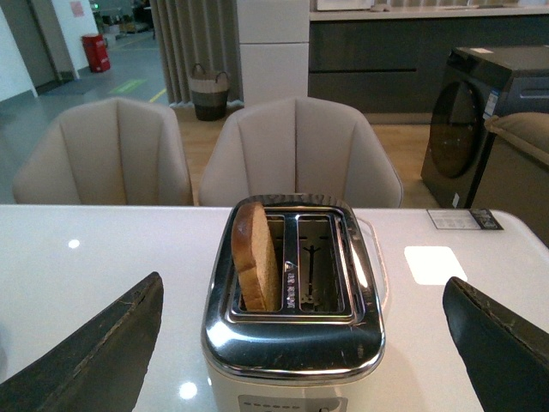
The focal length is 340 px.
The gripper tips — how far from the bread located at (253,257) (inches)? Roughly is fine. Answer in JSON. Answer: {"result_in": 8}
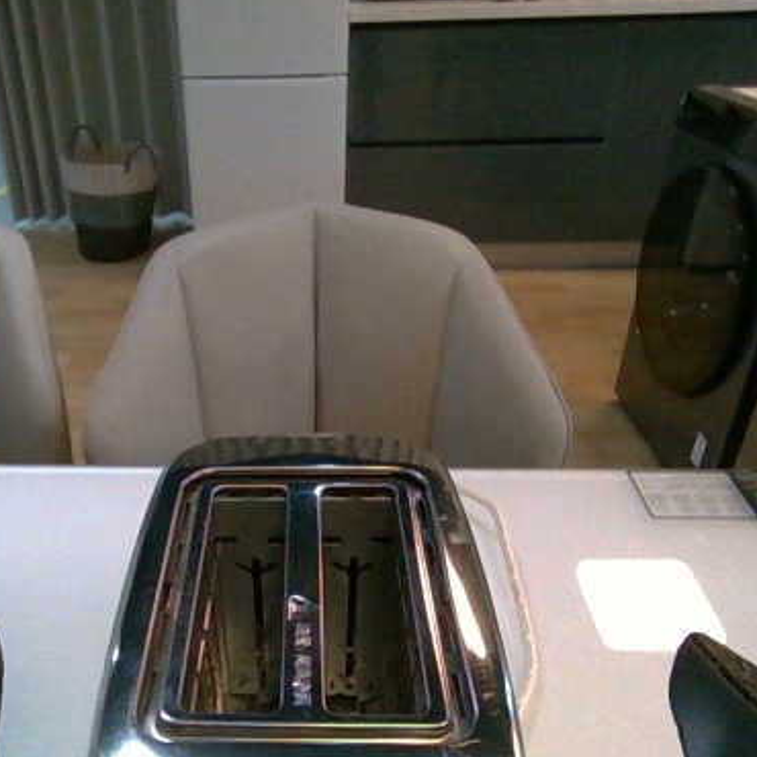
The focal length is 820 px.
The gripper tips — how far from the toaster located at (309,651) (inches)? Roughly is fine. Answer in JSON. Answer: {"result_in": 8}
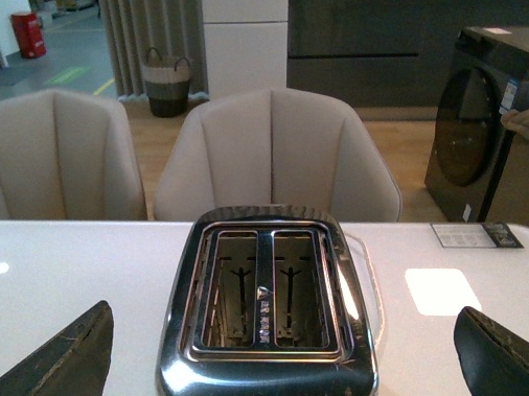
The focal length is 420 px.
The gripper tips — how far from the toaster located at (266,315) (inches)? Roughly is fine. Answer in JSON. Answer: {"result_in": 8}
